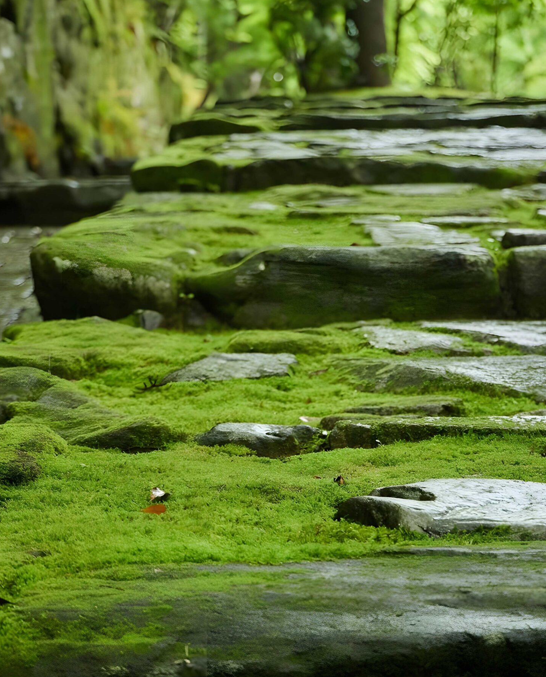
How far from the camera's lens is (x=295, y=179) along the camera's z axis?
4.79 metres

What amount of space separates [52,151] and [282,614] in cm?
883

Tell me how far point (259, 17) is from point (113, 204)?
35.1ft

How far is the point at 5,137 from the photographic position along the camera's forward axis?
8.25 meters

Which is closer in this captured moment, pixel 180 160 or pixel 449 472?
pixel 449 472

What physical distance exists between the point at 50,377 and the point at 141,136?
1085 centimetres

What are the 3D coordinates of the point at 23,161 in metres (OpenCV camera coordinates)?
(-2.40, -1.71, 8.54)

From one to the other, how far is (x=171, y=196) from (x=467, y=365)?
2.59 metres

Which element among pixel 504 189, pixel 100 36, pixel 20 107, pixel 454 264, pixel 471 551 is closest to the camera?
pixel 471 551

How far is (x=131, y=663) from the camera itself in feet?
3.76

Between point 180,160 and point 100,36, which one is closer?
point 180,160

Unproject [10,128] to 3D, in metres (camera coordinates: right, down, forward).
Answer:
(-2.46, -1.97, 8.34)

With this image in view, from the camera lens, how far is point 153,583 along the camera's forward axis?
129cm

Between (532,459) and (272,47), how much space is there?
1021 centimetres

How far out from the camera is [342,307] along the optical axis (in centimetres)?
299

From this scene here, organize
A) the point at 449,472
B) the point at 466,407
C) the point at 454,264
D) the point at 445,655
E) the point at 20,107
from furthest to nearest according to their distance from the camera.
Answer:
the point at 20,107 > the point at 454,264 > the point at 466,407 > the point at 449,472 > the point at 445,655

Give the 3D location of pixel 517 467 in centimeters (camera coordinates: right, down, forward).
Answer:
(49, 26, 172)

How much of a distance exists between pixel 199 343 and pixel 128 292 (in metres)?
0.40

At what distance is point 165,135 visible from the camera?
48.1ft

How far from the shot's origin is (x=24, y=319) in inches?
156

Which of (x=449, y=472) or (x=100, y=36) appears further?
(x=100, y=36)

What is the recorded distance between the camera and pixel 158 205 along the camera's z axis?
14.1 ft

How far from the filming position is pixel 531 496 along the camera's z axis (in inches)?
61.7
